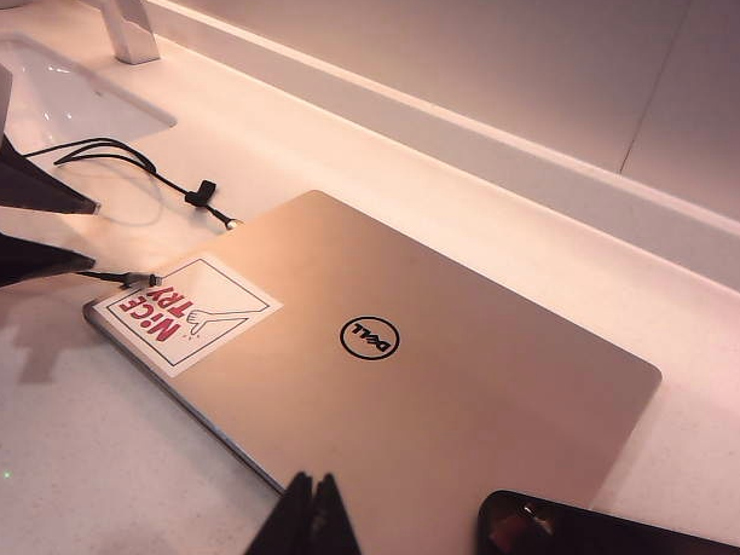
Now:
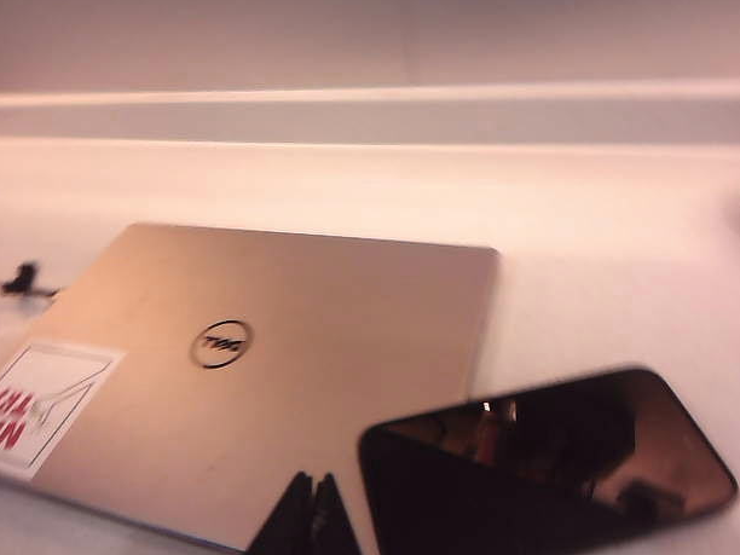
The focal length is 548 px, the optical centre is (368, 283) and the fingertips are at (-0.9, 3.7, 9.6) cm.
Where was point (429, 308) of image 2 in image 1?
[579, 400]
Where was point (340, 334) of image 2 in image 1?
[483, 383]
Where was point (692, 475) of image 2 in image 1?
out of view
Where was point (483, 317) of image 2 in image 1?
[628, 434]
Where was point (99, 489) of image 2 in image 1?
[228, 416]
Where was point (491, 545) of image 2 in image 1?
out of view
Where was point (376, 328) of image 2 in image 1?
[521, 395]
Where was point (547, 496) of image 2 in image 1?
out of view
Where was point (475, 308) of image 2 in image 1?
[625, 422]
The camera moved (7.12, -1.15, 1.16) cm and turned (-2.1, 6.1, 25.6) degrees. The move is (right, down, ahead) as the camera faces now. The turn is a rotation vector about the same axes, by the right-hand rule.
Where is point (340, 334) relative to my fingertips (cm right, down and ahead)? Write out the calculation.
Same point in image 1: (483, 383)
Lens distortion: small
Corrected for the turn = (483, 383) rotated by (2.1, -6.1, -25.6) degrees = (451, 316)
Parallax in x = 451 − 340 = 111 px
Pixels from centre = 451 − 368 = 83 px
Depth = (focal length × move right − pixels from centre × move ahead) ÷ parallax = (548 × 7.12 − 83 × 1.16) ÷ 111 = (3901.76 − 96.28) ÷ 111 = 3805.48 ÷ 111 = 34.3 cm
Right of the camera = (x − centre x) × depth ÷ focal length = (340 − 368) × 34.3 ÷ 548 = -1.8 cm
Down from the camera = (y − centre y) × depth ÷ focal length = (334 − 283) × 34.3 ÷ 548 = 3.2 cm
Offset = (right, down, depth) − fingertips = (-1.8, 3.2, 34.3) − (-0.9, 3.7, 9.6) = (-0.9, -0.5, 24.7) cm
Between the fingers? no
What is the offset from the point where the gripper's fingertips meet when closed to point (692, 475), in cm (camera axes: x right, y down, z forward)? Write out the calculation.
Same point in image 1: out of view, so can't triangulate
Depth by eye ≈ 25.4 cm
Right of the camera ≈ 14.9 cm
Down from the camera ≈ 8.8 cm
Offset = (right, down, depth) − fingertips = (14.9, 8.8, 25.4) − (-0.9, 3.7, 9.6) = (15.8, 5.1, 15.8) cm
Between the fingers? no
